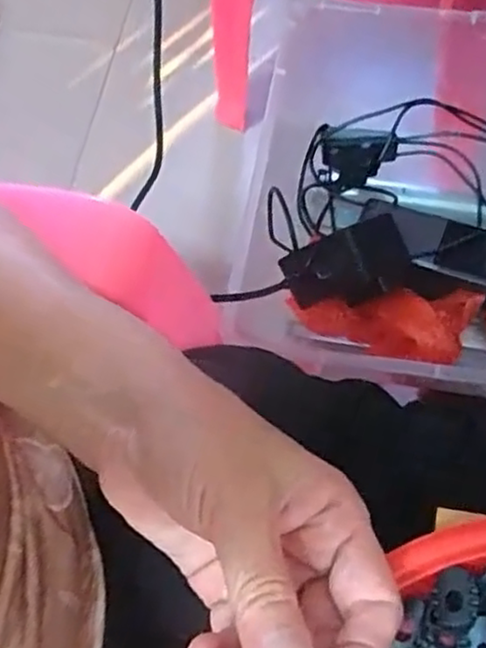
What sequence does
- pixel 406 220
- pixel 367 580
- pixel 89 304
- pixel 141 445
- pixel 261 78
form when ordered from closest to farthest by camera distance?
pixel 367 580
pixel 141 445
pixel 89 304
pixel 406 220
pixel 261 78

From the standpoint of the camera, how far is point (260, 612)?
0.21 m

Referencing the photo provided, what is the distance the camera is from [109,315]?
288 millimetres

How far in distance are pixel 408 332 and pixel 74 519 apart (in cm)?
28.9

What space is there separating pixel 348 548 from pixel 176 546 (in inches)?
2.61

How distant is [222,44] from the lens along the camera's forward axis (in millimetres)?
830

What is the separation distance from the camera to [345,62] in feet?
1.92

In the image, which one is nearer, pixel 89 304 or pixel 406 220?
pixel 89 304

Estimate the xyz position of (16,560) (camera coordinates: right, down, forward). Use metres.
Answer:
(-0.096, 0.104, 0.324)

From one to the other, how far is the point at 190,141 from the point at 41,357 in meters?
0.74

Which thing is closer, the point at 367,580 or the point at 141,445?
the point at 367,580

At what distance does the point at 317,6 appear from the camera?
0.55 m

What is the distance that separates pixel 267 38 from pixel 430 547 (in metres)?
0.80

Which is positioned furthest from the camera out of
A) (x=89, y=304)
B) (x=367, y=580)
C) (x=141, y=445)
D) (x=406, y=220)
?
(x=406, y=220)

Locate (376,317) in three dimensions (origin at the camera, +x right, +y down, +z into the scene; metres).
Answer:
(0.108, -0.005, 0.545)

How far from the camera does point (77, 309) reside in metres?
0.29

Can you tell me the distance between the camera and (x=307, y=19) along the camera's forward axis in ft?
1.85

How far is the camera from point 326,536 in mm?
237

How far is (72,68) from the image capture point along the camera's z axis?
3.617ft

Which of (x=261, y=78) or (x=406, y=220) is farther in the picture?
(x=261, y=78)

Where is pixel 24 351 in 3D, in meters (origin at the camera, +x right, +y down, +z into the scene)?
(-0.081, 0.011, 0.284)

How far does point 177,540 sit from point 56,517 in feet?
0.38

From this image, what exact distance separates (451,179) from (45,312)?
1.554 ft
